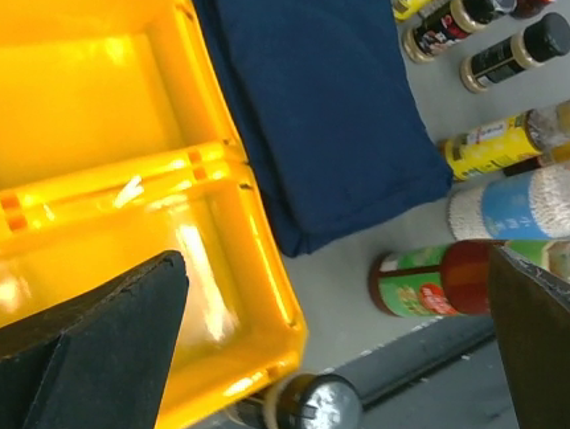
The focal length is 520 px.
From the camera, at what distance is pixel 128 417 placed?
0.377 ft

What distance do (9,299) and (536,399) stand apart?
277 mm

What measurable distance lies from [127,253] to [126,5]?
0.150 m

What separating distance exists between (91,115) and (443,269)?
0.821 feet

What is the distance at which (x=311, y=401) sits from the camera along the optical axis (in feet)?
0.855

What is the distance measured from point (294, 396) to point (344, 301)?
0.481 feet

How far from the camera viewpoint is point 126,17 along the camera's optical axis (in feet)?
1.078

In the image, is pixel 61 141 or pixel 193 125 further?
pixel 193 125

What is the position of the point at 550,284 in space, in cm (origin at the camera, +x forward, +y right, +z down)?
(10.6, 5.7, 1.5)

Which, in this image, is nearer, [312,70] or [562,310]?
[562,310]

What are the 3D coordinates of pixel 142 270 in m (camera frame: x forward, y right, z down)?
(0.127, -0.034, 0.013)

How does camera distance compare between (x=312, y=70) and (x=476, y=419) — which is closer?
(x=312, y=70)

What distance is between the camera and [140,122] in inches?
13.67

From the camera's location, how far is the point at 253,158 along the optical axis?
1.184 ft

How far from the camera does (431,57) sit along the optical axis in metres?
0.482

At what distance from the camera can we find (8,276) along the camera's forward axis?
0.298 meters

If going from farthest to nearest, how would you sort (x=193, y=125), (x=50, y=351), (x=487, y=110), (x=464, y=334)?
(x=487, y=110)
(x=464, y=334)
(x=193, y=125)
(x=50, y=351)

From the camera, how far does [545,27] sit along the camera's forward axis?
0.433 m

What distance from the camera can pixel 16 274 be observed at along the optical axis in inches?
11.80

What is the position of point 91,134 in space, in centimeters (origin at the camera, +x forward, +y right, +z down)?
(33.1, -12.0, -5.0)

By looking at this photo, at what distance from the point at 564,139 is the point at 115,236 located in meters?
0.331

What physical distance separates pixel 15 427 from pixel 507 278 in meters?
0.107

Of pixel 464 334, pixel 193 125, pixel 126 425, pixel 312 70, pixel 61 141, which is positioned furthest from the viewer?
pixel 464 334
